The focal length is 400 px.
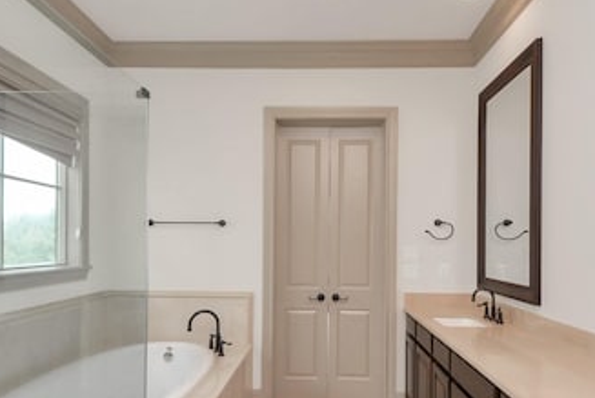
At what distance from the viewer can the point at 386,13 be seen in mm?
2821

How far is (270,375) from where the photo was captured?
3.07 metres

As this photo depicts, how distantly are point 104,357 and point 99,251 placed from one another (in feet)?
1.72

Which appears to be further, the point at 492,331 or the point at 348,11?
the point at 348,11

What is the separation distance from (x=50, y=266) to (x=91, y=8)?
6.28ft

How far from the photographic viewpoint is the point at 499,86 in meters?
2.72

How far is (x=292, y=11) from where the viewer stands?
2.83 meters

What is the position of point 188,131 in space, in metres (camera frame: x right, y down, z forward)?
(-0.85, -0.50, 3.30)

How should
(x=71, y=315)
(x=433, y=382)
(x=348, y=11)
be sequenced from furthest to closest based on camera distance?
(x=348, y=11) → (x=433, y=382) → (x=71, y=315)

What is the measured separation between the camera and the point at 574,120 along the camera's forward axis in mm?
1917

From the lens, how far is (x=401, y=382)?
3009 millimetres

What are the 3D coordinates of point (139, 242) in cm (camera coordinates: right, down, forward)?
(-89, 27, 230)

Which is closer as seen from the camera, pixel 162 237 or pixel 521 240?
pixel 521 240

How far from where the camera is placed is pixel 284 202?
3368 mm

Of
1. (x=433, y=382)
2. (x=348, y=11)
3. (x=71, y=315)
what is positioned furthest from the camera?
(x=348, y=11)

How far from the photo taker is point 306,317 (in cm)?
328

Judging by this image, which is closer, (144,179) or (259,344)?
(144,179)

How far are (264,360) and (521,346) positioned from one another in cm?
189

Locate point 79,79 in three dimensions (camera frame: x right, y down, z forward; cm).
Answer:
(-104, -56, 205)

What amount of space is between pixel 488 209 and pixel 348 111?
1.28 m

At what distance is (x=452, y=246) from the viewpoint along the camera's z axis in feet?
10.1

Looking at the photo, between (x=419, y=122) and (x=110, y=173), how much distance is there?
7.36ft

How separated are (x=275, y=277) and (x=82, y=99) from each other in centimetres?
189
